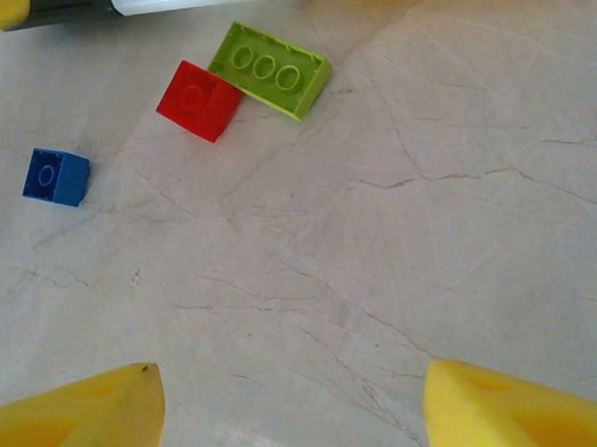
> Hey, how wide's the blue brick at pixel (56,177)?
Around 38 mm
> I'm curious how wide the red brick at pixel (199,100) is.
Around 38 mm
> Tell me the distance from the viewpoint to the lime brick at pixel (268,69).
Around 246 mm
